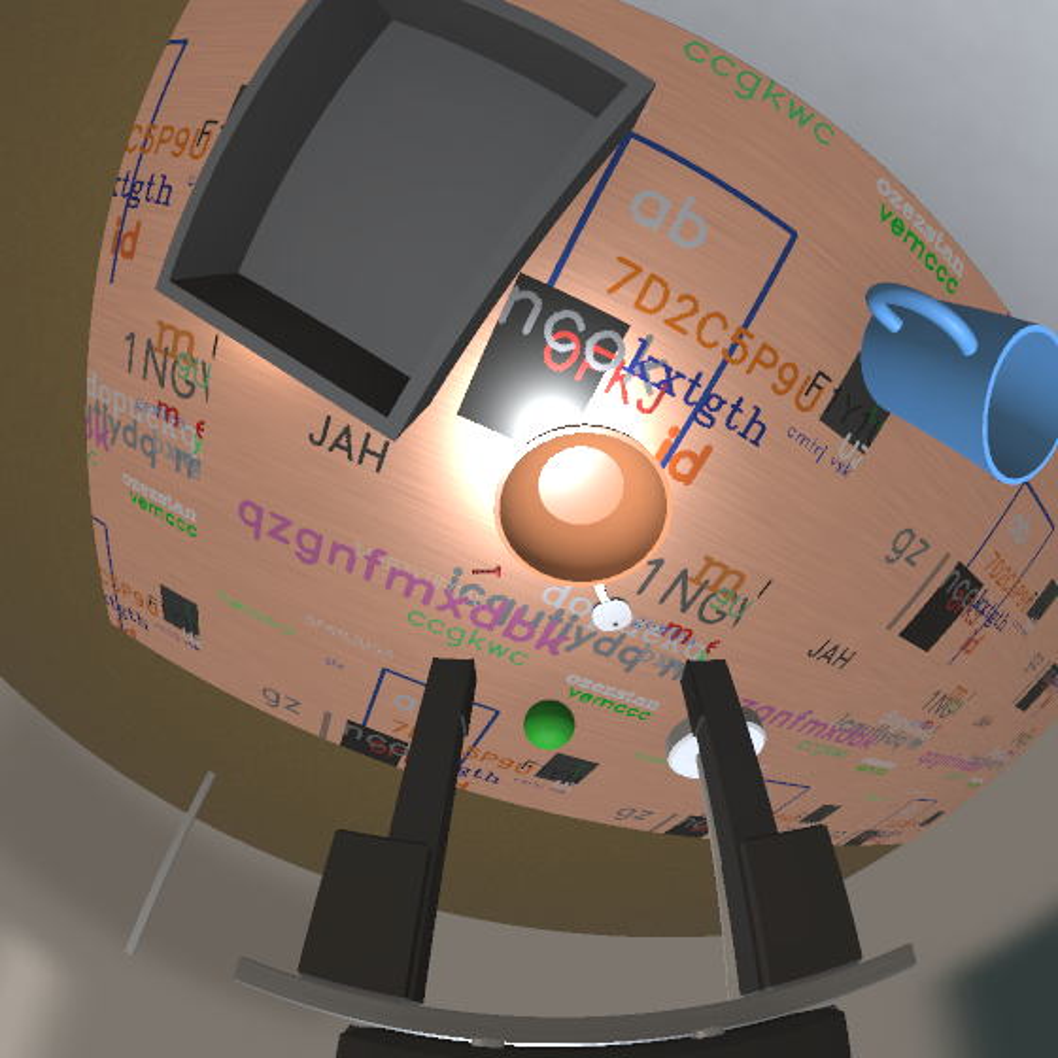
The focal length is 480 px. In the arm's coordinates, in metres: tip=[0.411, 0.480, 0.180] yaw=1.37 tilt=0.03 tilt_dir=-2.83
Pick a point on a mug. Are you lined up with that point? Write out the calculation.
Mug: pixel (964, 376)
Spot straight below the gripper: (572, 476)
Offset right in the picture ≈ 0.167 m
Offset up in the picture ≈ 0.091 m
Picture right, in the arm's axes = (cos(yaw), sin(yaw)) = (cos(1.37), sin(1.37)) = (0.199, 0.980)
Picture up, in the arm's axes = (-sin(yaw), cos(yaw)) = (-0.980, 0.199)
Move = offset right × picture right + offset up × picture up = 0.167 × (0.199, 0.980) + 0.091 × (-0.980, 0.199) = (-0.056, 0.182) m
Goal = tip + move = (0.411, 0.480) + (-0.056, 0.182) = (0.355, 0.662) m
Length of the move = √((-0.056)² + 0.182²) = 0.190 m
Lined up (within 0.02 m)? 0.190 ≥ 0.02, so no
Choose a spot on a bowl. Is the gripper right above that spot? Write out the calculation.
Bowl: pixel (582, 505)
Spot straight below the gripper: (572, 476)
Offset right in the picture ≈ 0.006 m
Offset up in the picture ≈ -0.018 m
Picture right, in the arm's axes = (cos(yaw), sin(yaw)) = (cos(1.37), sin(1.37)) = (0.199, 0.980)
Picture up, in the arm's axes = (-sin(yaw), cos(yaw)) = (-0.980, 0.199)
Move = offset right × picture right + offset up × picture up = 0.006 × (0.199, 0.980) + (-0.018) × (-0.980, 0.199) = (0.019, 0.002) m
Goal = tip + move = (0.411, 0.480) + (0.019, 0.002) = (0.430, 0.482) m
Length of the move = √(0.019² + 0.002²) = 0.019 m
Lined up (within 0.02 m)? 0.019 < 0.02, so yes
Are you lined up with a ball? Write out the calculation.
Ball: pixel (548, 724)
Spot straight below the gripper: (572, 476)
Offset right in the picture ≈ -0.010 m
Offset up in the picture ≈ -0.183 m
Picture right, in the arm's axes = (cos(yaw), sin(yaw)) = (cos(1.37), sin(1.37)) = (0.199, 0.980)
Picture up, in the arm's axes = (-sin(yaw), cos(yaw)) = (-0.980, 0.199)
Move = offset right × picture right + offset up × picture up = -0.010 × (0.199, 0.980) + (-0.183) × (-0.980, 0.199) = (0.177, -0.046) m
Goal = tip + move = (0.411, 0.480) + (0.177, -0.046) = (0.588, 0.434) m
Length of the move = √(0.177² + (-0.046)²) = 0.183 m
Lined up (within 0.02 m)? 0.183 ≥ 0.02, so no
